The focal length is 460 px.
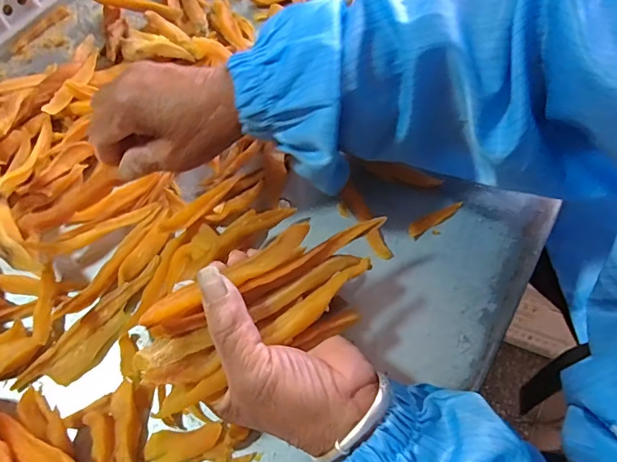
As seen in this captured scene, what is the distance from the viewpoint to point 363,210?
392 millimetres

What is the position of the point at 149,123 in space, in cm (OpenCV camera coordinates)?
(-10.5, -7.1, 30.6)

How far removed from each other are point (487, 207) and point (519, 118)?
11.5 cm

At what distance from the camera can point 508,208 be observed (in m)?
0.39

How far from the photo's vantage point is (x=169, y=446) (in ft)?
1.01

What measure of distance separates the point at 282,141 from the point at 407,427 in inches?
7.58

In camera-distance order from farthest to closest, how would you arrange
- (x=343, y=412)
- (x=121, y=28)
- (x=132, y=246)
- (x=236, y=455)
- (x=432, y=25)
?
1. (x=121, y=28)
2. (x=132, y=246)
3. (x=236, y=455)
4. (x=432, y=25)
5. (x=343, y=412)

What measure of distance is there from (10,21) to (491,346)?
57.4 centimetres

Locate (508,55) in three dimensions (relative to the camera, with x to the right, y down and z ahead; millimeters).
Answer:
(124, -109, 285)

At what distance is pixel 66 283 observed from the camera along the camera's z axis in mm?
370

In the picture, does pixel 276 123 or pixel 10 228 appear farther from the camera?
pixel 10 228

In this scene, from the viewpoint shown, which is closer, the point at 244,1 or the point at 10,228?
the point at 10,228

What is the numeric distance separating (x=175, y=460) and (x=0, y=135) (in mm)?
309

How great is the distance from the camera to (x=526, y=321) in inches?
38.29

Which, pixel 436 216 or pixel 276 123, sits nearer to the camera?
pixel 276 123

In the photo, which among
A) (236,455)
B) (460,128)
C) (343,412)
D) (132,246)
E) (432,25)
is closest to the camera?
(343,412)

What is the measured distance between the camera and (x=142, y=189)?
404mm

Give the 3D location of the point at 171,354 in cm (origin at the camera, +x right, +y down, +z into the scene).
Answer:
(-7.6, 6.9, 25.8)

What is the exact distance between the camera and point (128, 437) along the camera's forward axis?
30.3 cm

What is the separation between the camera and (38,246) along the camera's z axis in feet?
1.15

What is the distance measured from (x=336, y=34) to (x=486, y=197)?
19.7cm

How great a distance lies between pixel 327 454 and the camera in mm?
244

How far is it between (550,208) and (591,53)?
0.17 meters
